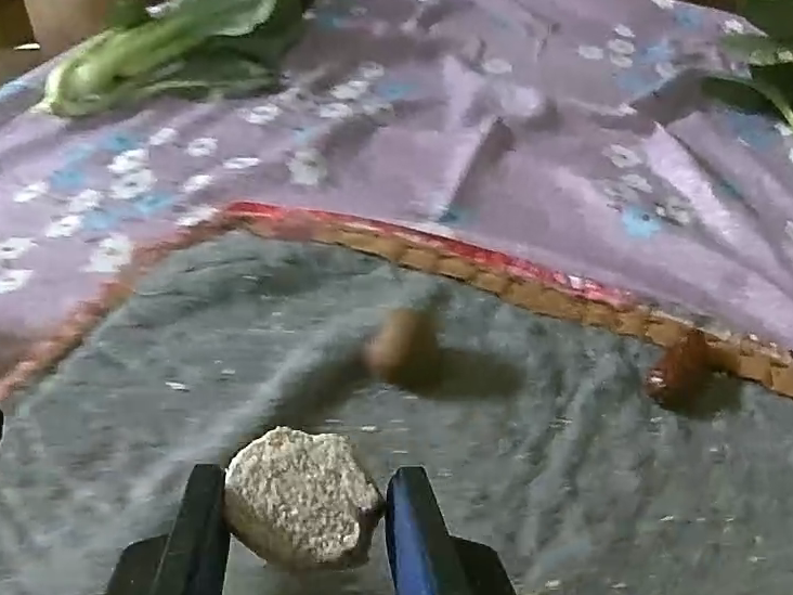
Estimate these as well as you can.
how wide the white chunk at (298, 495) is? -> 2.8 centimeters
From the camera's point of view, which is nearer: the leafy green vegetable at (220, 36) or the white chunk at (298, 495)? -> the white chunk
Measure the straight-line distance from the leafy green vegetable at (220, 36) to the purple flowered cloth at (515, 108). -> 21.9 centimeters
